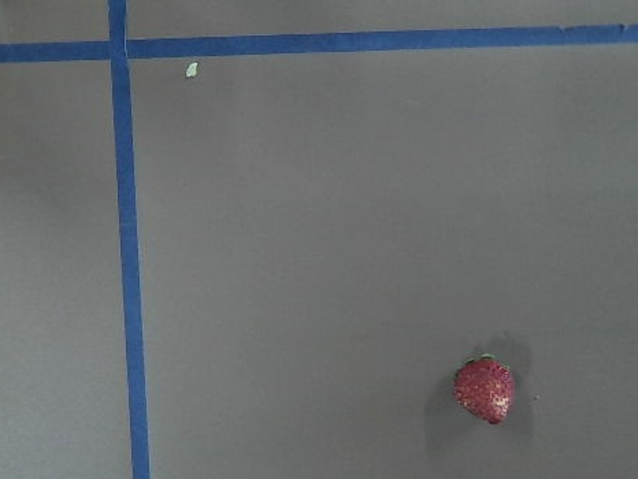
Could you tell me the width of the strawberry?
Around 31 millimetres across.
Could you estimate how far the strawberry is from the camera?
327 millimetres or so.
